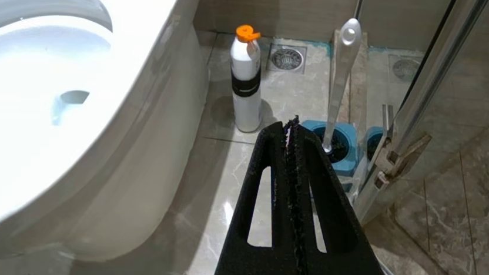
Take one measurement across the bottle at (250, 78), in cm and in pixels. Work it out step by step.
Real size ≈ 5.8 cm
Opposite edges: (232, 79), (260, 78)
Apparent size = √((260 - 232)² + (79 - 78)²) = 28 px
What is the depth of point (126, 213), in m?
0.68
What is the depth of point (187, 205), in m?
0.81
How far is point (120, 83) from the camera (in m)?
0.45
